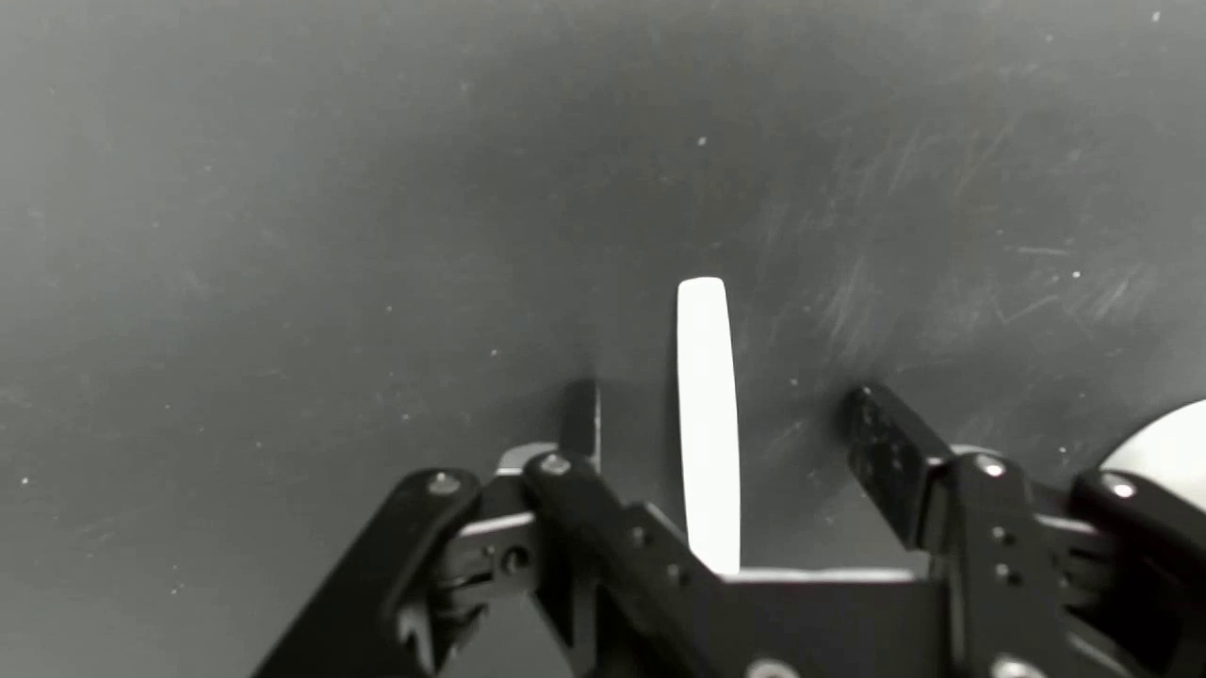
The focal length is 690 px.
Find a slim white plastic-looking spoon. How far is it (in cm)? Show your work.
Location: (705, 345)
Endpoints: (680, 427), (737, 424)
Apparent span = √((737 - 680)² + (427 - 424)²) = 57 px
Actual span ≈ 1.4 cm
Depth = focal length × actual span / apparent span = 690 × 1.4 / 57 = 16.9 cm
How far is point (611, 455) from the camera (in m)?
0.172
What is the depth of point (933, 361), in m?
0.163
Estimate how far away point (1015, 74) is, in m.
0.138
